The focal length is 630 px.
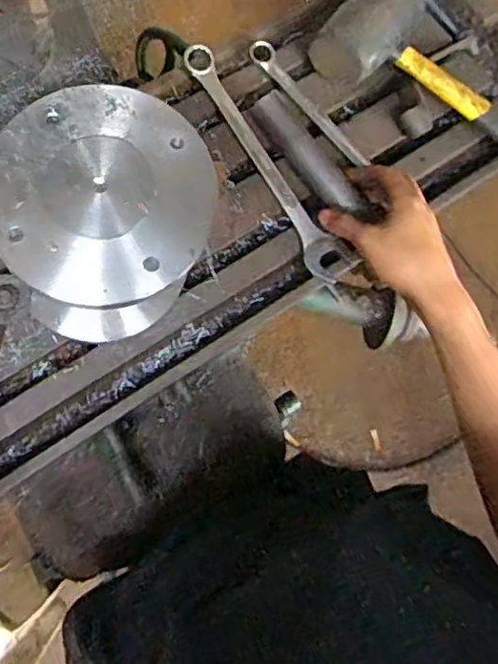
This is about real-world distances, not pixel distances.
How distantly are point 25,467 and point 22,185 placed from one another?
0.30 m

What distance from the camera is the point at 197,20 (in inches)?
65.20

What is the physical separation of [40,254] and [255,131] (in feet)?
1.01

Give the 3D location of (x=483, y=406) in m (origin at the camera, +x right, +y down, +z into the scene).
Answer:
(0.157, 0.044, 0.508)

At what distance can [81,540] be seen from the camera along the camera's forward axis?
2.254 ft

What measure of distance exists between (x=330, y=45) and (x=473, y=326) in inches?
11.87

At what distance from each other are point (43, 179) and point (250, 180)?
0.26m

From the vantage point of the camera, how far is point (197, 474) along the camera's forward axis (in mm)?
744

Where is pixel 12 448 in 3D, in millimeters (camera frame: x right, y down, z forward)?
(-208, 99, 546)

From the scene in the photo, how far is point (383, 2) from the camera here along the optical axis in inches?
23.53

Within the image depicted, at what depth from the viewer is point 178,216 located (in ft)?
1.38

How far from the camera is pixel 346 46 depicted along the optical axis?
59.8cm

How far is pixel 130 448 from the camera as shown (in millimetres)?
701

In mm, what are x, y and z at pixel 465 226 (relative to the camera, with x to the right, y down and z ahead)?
(500, -271, 1619)

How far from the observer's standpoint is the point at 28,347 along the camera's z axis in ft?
1.77

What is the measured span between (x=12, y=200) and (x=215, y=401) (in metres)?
0.41

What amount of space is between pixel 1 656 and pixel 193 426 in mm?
559

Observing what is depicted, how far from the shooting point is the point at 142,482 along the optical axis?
70.6 cm
